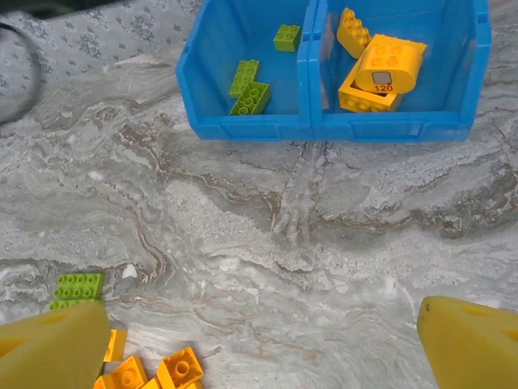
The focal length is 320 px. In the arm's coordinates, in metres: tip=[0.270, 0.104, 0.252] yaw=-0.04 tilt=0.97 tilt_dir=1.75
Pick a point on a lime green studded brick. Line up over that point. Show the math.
Lime green studded brick: at (286, 40)
Going straight down, the gripper lands at: (340, 348)
Gap right in the image ≈ -0.021 m
Gap up in the image ≈ 0.401 m
Image right, in the arm's axes = (cos(yaw), sin(yaw)) = (cos(-0.04), sin(-0.04)) = (0.999, -0.040)
Image up, in the arm's axes = (-sin(yaw), cos(yaw)) = (0.040, 0.999)
Move = gap right × image right + gap up × image up = -0.021 × (0.999, -0.040) + 0.401 × (0.040, 0.999) = (-0.005, 0.401) m
Goal = tip + move = (0.270, 0.104) + (-0.005, 0.401) = (0.265, 0.505) m
Length of the move = √((-0.005)² + 0.401²) = 0.401 m
Lined up before moving (within 0.02 m)? 0.401 ≥ 0.02, so no
